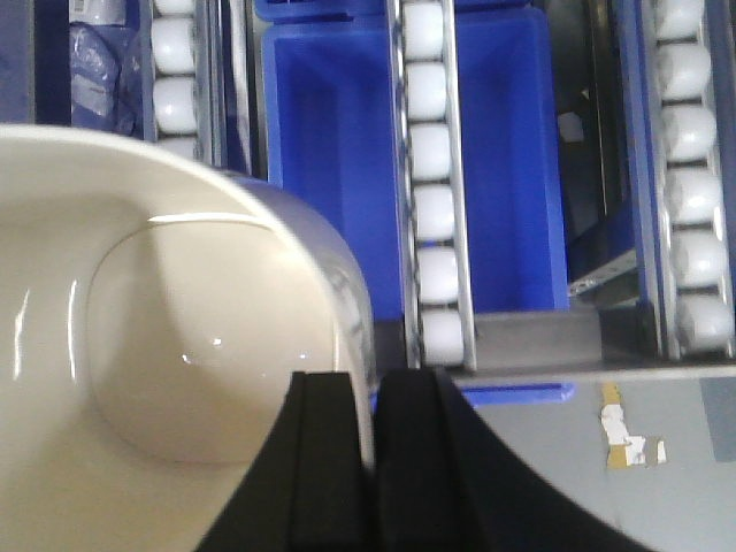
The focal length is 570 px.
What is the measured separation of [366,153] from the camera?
0.84 meters

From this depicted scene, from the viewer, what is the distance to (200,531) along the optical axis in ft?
0.55

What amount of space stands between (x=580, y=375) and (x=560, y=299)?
0.36 meters

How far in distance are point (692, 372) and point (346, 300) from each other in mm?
259

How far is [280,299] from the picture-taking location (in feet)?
0.58

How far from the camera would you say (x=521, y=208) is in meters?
0.78

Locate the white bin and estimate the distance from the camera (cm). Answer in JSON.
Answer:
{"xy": [151, 381], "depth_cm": 17.8}

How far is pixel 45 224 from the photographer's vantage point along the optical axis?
0.15 m

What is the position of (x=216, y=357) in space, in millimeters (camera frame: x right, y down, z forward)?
(-47, 32, 179)

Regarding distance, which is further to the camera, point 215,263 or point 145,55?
point 145,55

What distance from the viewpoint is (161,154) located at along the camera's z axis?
119mm

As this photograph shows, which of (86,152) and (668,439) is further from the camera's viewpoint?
(668,439)

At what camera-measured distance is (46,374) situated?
0.541 feet

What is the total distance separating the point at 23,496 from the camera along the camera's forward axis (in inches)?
5.86

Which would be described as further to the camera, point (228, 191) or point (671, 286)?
point (671, 286)

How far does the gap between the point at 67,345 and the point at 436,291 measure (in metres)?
0.20

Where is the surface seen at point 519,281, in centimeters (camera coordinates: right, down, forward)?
(21.3, 3.6, 80.1)

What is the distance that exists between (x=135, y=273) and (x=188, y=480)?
65mm
